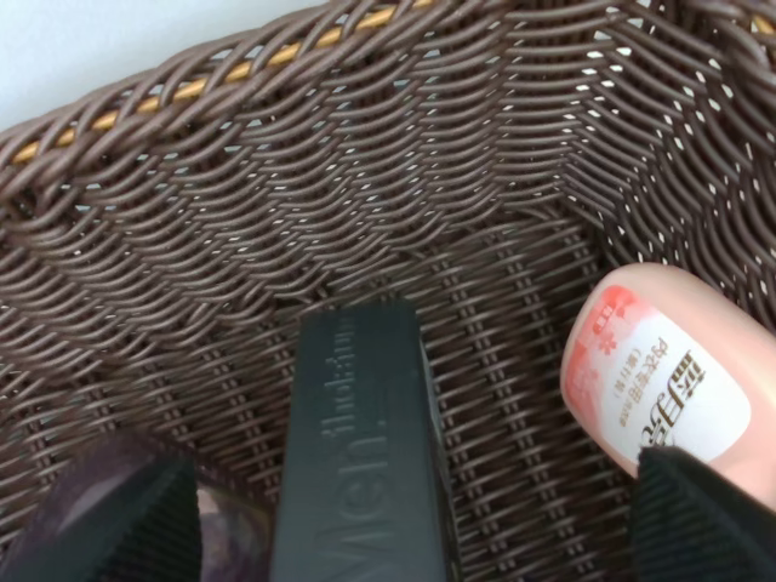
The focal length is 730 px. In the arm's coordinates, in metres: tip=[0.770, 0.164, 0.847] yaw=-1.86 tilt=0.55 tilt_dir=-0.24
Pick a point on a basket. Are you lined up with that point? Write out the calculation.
Basket: at (464, 158)
Going straight down, the gripper lands at: (414, 460)
Error right in the picture ≈ 0.017 m
Error up in the picture ≈ 0.085 m
Picture right, in the arm's axes = (cos(yaw), sin(yaw)) = (cos(-1.86), sin(-1.86)) = (-0.285, -0.958)
Picture up, in the arm's axes = (-sin(yaw), cos(yaw)) = (0.958, -0.285)
Move = error right × picture right + error up × picture up = 0.017 × (-0.285, -0.958) + 0.085 × (0.958, -0.285) = (0.077, -0.041) m
Goal = tip + move = (0.770, 0.164) + (0.077, -0.041) = (0.847, 0.123) m
Length of the move = √(0.077² + (-0.041)²) = 0.087 m
Lined up (within 0.02 m)? 0.087 ≥ 0.02, so no
